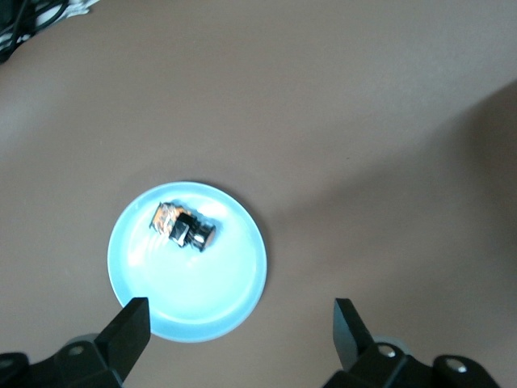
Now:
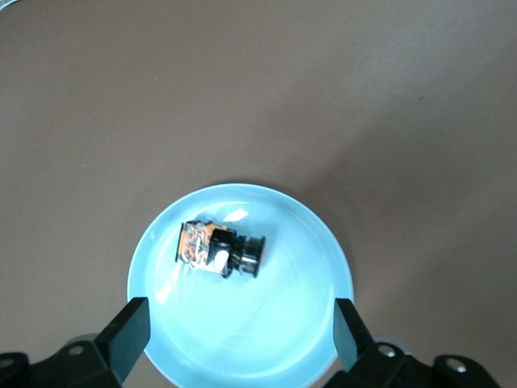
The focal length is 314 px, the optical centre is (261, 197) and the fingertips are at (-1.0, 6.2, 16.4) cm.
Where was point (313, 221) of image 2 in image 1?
[250, 223]
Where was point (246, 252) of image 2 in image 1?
[199, 233]
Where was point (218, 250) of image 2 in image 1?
[180, 227]
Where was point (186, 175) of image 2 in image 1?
[172, 168]
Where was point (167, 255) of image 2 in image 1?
[144, 222]
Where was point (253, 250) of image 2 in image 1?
[203, 233]
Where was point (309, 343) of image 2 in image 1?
[233, 304]
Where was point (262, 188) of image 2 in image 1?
[221, 193]
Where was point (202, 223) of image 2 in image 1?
[174, 206]
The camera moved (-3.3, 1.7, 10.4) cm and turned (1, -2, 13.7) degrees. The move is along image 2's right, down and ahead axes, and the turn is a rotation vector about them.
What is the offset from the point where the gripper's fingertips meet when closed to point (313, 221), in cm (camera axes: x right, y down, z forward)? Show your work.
Same point in image 1: (250, 223)
Lens distortion: small
Without the rotation = (250, 223) rotated by (-1, 2, -13.7) degrees = (268, 229)
Parallax in x = 268 - 313 = -45 px
Pixels from centre = 268 - 261 = 7 px
Depth = (focal length * move right - pixels from centre * move ahead) / parallax = (314 * (-3.3) - 7 * 10.4) / (-45) = (-1036.2 - 72.8) / (-45) = -1109 / (-45) = 24.6 cm
Right of the camera = (x - centre x) * depth / focal length = (313 - 261) * 24.6 / 314 = 4.1 cm
Down from the camera = (y - centre y) * depth / focal length = (221 - 197) * 24.6 / 314 = 1.9 cm
From the fingertips = (right, down, depth) - fingertips = (4.1, 1.9, 24.6) - (-1.0, 6.2, 16.4) = (5.1, -4.3, 8.2) cm
Between the fingers? no
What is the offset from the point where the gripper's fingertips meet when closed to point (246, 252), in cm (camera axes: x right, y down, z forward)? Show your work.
Same point in image 1: (199, 233)
Lens distortion: small
Without the rotation = (199, 233) rotated by (-1, 2, -13.7) degrees = (221, 251)
Parallax in x = 221 - 246 = -25 px
Pixels from centre = 221 - 261 = -40 px
Depth = (focal length * move right - pixels from centre * move ahead) / parallax = (314 * (-3.3) - (-40) * 10.4) / (-25) = (-1036.2 - (-416)) / (-25) = -620.2 / (-25) = 24.8 cm
Right of the camera = (x - centre x) * depth / focal length = (246 - 261) * 24.8 / 314 = -1.2 cm
Down from the camera = (y - centre y) * depth / focal length = (252 - 197) * 24.8 / 314 = 4.3 cm
From the fingertips = (right, down, depth) - fingertips = (-1.2, 4.3, 24.8) - (-1.0, 6.2, 16.4) = (-0.2, -1.9, 8.4) cm
Between the fingers? no
